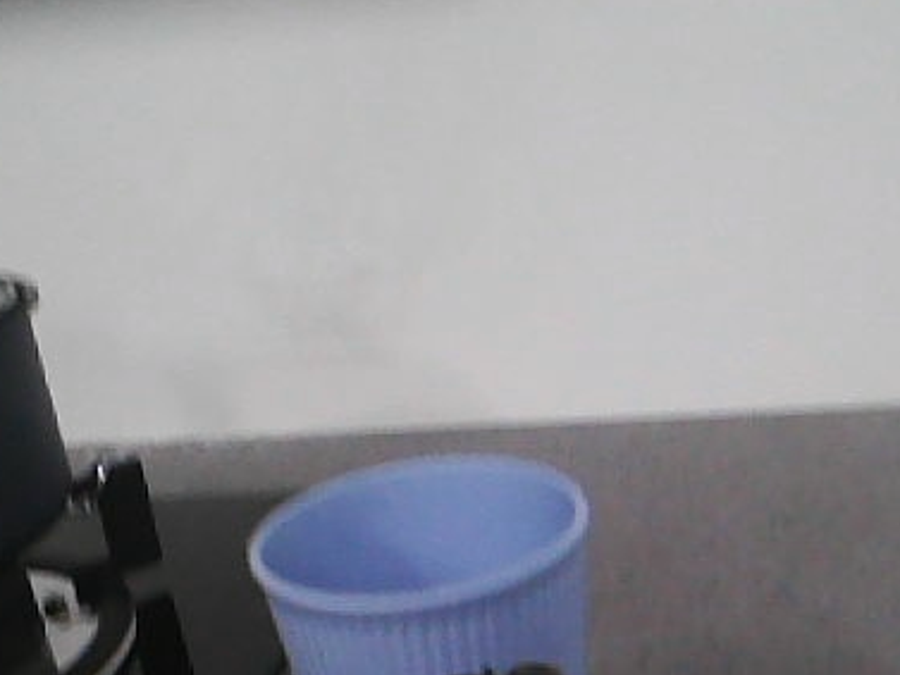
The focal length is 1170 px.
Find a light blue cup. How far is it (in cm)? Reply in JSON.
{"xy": [411, 573], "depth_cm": 35.2}
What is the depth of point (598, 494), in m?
0.541
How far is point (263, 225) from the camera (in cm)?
62.5
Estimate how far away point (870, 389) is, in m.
0.611
